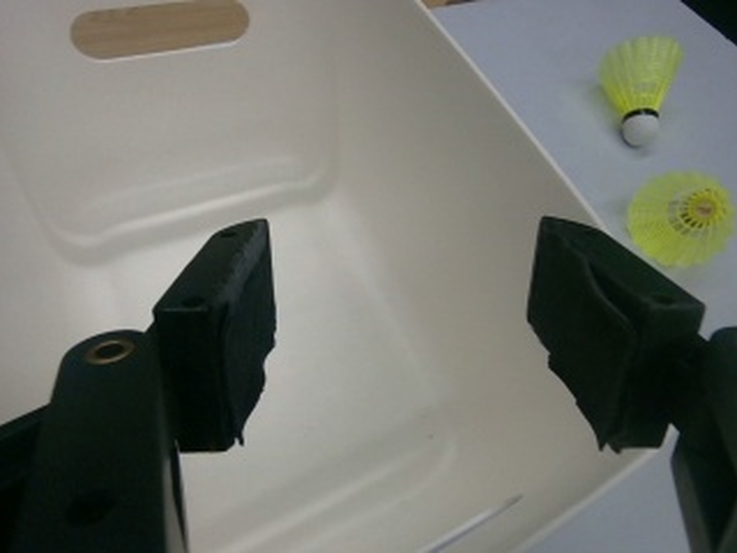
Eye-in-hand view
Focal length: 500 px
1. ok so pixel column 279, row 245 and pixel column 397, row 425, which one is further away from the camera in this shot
pixel column 279, row 245
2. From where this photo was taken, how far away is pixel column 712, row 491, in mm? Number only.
65
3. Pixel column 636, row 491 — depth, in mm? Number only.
265
